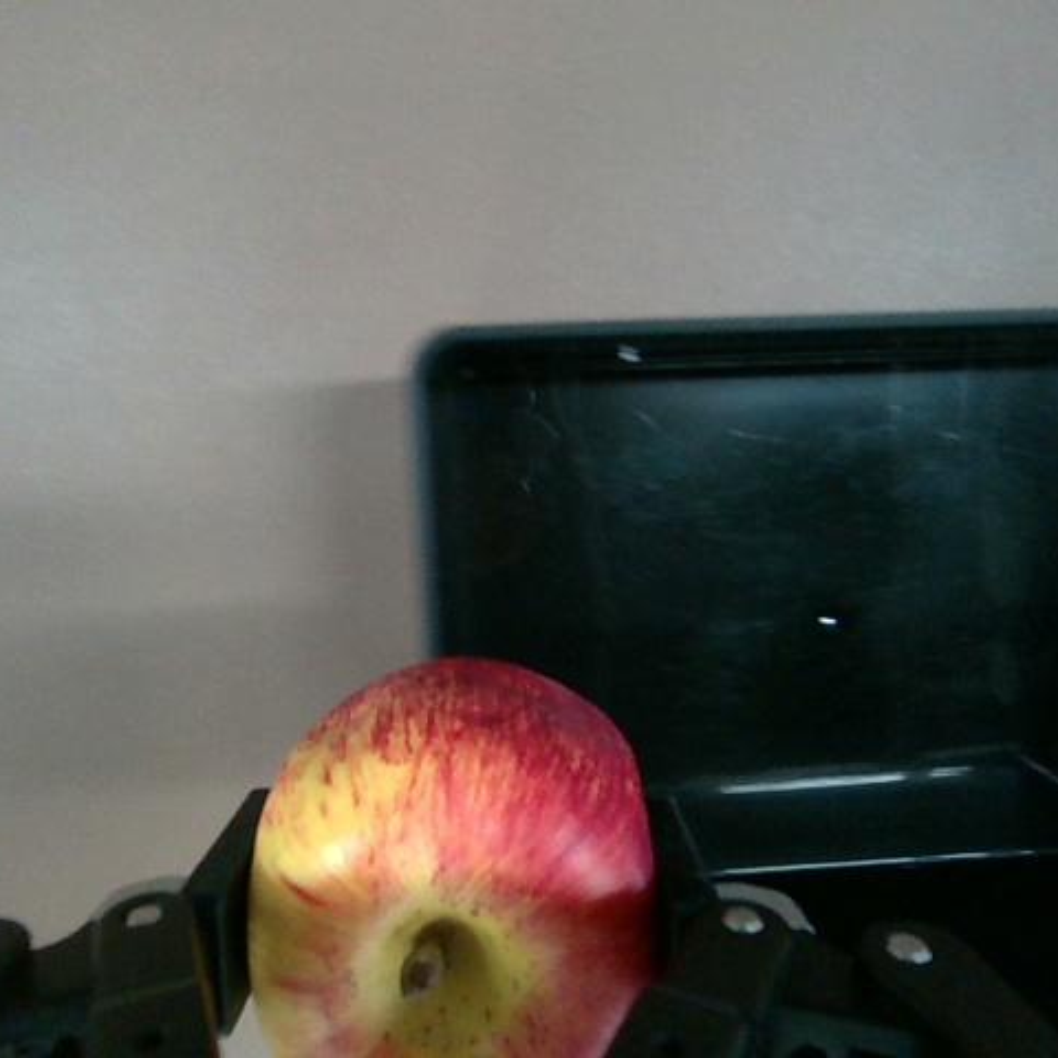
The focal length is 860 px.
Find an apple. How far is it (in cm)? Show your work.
Location: (452, 856)
Opposite edges: (254, 858), (653, 858)
Size in the image = 653 - 254 = 399 px
True size ≈ 6.3 cm
Depth = focal length · true size / size in the image = 860 · 6.3 / 399 = 13.6 cm
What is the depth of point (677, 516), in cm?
34.1
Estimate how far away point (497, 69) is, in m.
0.31
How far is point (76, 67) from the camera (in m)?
0.30
